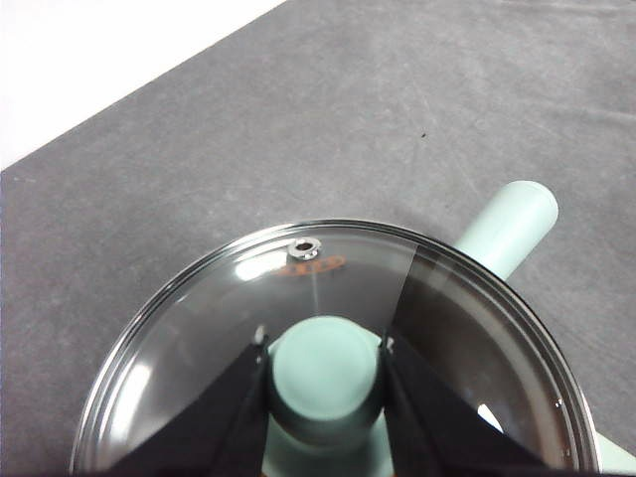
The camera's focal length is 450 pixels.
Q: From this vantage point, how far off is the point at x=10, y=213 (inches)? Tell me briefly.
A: Its depth is about 15 in.
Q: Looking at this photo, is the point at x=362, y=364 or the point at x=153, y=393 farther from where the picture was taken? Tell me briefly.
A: The point at x=153, y=393 is further away.
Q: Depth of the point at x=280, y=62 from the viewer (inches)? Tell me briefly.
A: Estimated at 20 in.
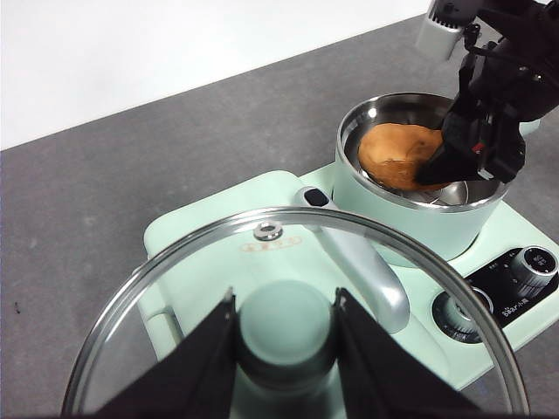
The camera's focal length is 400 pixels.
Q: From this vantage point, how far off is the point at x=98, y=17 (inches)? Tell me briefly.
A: Its depth is about 21 in.
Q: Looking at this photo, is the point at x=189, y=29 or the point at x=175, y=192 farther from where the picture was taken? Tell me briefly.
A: The point at x=189, y=29 is further away.
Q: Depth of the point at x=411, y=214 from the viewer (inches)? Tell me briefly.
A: Estimated at 13 in.
